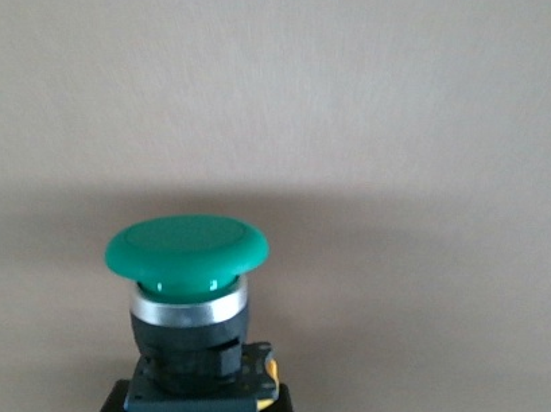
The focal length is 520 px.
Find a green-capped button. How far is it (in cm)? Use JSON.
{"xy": [183, 259], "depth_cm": 12.0}
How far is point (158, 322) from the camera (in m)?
0.121
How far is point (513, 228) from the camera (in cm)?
19.1
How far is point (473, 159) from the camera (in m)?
0.188
